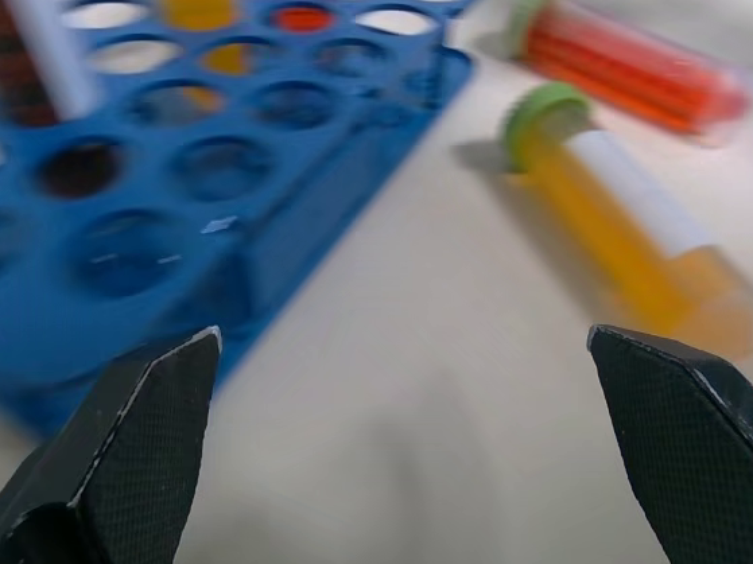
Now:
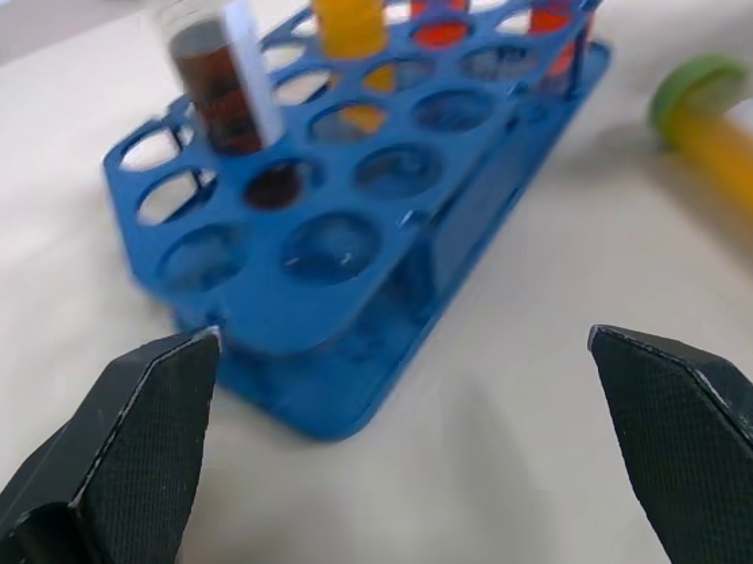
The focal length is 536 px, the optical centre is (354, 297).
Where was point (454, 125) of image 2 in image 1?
[297, 122]
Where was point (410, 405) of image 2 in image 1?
[220, 436]
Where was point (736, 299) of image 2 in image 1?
[562, 330]
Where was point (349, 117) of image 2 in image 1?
[181, 97]
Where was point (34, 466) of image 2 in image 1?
on the gripper
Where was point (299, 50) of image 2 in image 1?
[134, 11]
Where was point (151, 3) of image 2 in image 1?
out of view
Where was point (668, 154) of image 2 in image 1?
[516, 175]
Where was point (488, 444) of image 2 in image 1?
[301, 483]
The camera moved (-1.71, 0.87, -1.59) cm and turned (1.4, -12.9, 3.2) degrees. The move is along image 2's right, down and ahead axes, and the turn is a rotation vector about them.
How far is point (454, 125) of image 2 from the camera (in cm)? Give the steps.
In image 1: (297, 122)
Lens distortion: small
With the camera's turn undone = (297, 122) rotated by (-1.4, 12.9, -3.2) degrees = (409, 137)
Disparity in x = 409 - 454 = -45 px
Pixels from centre = 409 - 354 = 55 px
Depth = (focal length * move right - pixels from centre * move ahead) / disparity = (536 * (-1.71) - 55 * (-1.59)) / (-45) = (-916.56 - (-87.45)) / (-45) = -829.11 / (-45) = 18.4 cm
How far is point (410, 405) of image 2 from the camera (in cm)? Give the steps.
In image 1: (220, 436)
Lens distortion: small
With the camera's turn undone = (220, 436) rotated by (-1.4, 12.9, -3.2) degrees = (351, 450)
Disparity in x = 351 - 410 = -59 px
Pixels from centre = 351 - 354 = -3 px
Depth = (focal length * move right - pixels from centre * move ahead) / disparity = (536 * (-1.71) - (-3) * (-1.59)) / (-59) = (-916.56 - 4.77) / (-59) = -921.33 / (-59) = 15.6 cm
